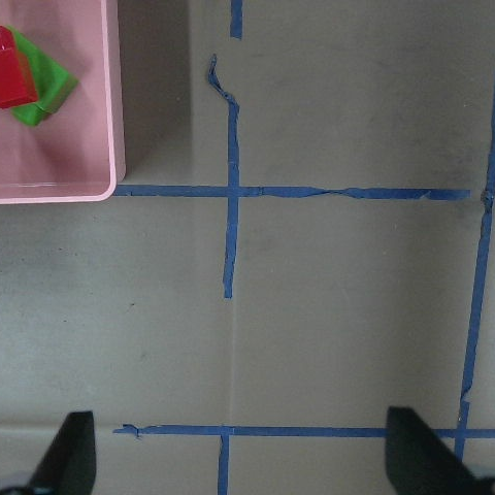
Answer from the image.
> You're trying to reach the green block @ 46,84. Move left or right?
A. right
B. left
B.
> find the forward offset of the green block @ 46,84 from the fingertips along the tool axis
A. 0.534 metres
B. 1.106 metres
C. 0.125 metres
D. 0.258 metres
D.
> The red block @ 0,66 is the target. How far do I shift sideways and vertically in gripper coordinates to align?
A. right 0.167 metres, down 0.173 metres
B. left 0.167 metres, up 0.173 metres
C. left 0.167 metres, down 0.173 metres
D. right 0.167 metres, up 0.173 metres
B.
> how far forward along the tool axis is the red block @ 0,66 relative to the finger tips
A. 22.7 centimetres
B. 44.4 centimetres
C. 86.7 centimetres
A.
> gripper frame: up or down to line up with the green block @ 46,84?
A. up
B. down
A.
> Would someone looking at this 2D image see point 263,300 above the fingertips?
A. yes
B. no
A.
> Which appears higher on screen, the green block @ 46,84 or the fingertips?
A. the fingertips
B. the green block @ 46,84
B.
